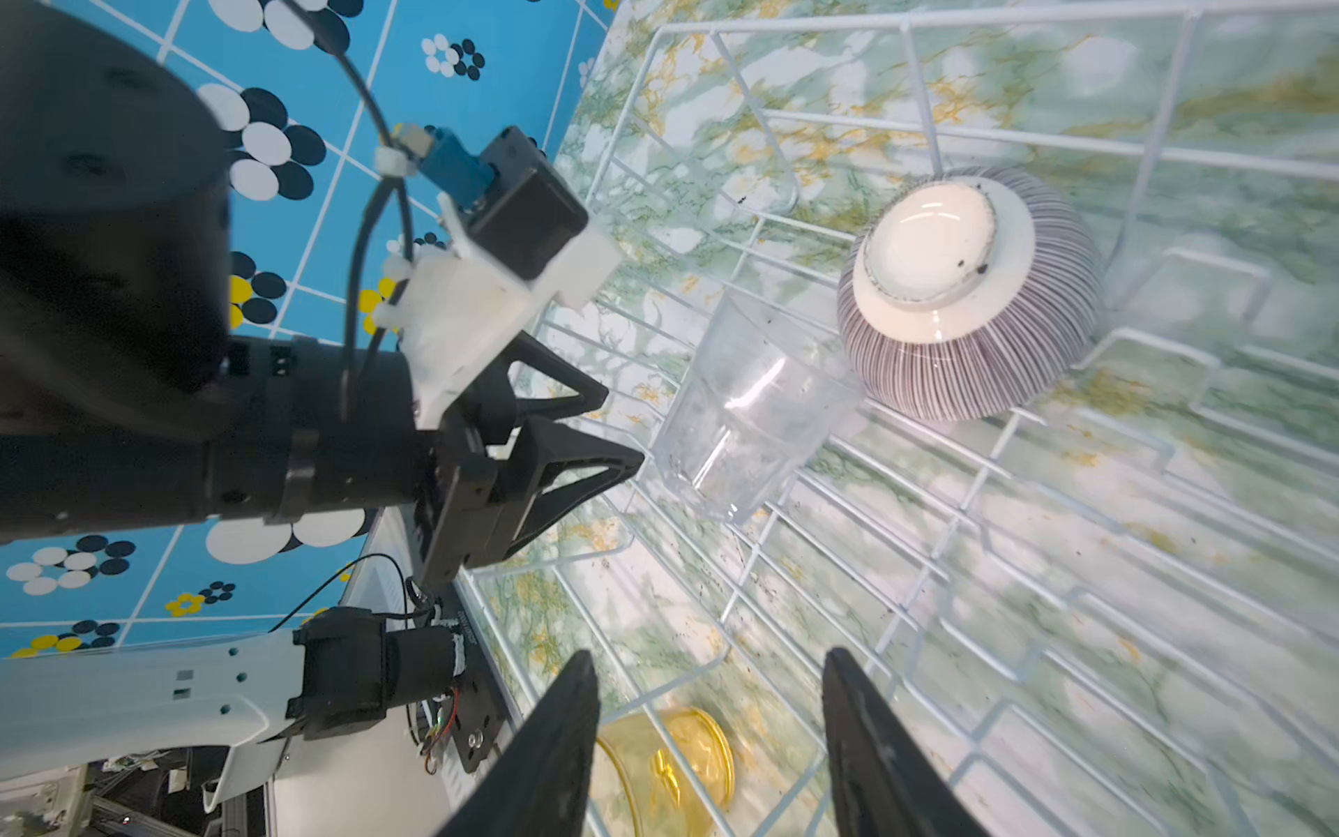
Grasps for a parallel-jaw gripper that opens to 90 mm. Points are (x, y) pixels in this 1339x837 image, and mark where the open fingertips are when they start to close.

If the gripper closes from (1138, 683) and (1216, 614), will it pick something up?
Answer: Yes

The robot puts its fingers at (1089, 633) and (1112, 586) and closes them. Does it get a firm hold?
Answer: No

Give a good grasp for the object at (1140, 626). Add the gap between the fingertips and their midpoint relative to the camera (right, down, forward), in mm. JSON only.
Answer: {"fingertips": [[1161, 680], [1200, 619]], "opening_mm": 26, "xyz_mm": [180, 88, 178]}

